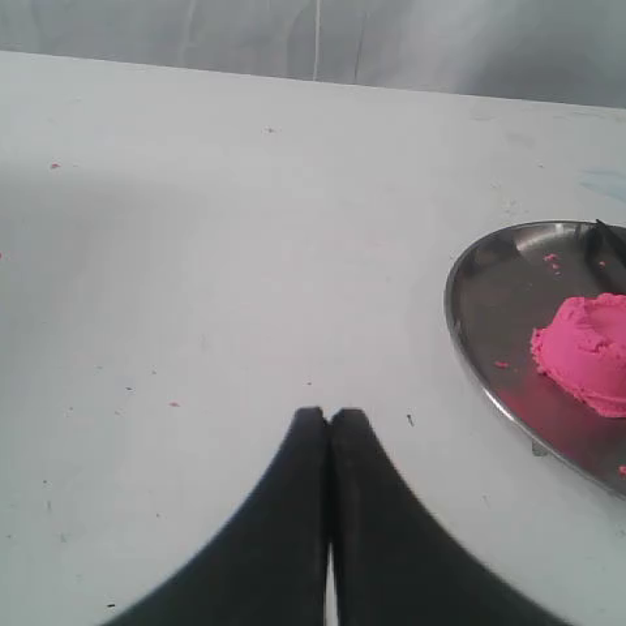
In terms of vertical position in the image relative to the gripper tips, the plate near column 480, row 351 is further up.
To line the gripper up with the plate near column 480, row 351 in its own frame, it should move 9 centimeters right and 9 centimeters down.
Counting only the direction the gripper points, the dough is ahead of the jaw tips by 20 centimeters.
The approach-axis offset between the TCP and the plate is 23 centimeters.
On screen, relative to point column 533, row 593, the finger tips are higher.
